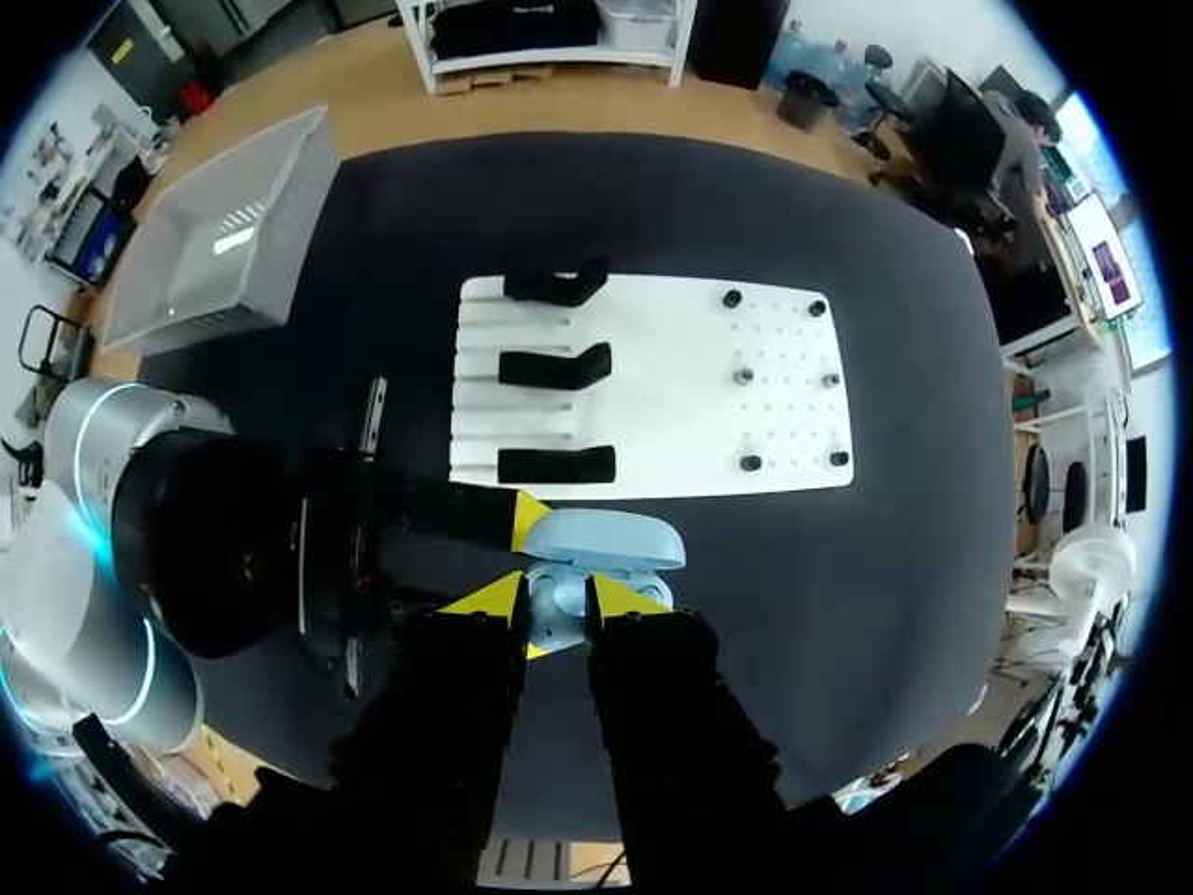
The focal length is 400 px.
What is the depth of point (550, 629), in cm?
10.6
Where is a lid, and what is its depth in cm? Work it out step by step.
Pixel: (589, 539)
Edges: (526, 539), (681, 539)
Size in pixels = 681 - 526 = 155 px
Real size ≈ 4.5 cm
Depth = focal length * real size / size in pixels = 400 * 4.5 / 155 = 11.6 cm
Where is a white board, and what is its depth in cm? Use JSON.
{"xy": [677, 414], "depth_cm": 25.6}
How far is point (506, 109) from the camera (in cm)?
120.5
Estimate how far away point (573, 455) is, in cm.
22.8
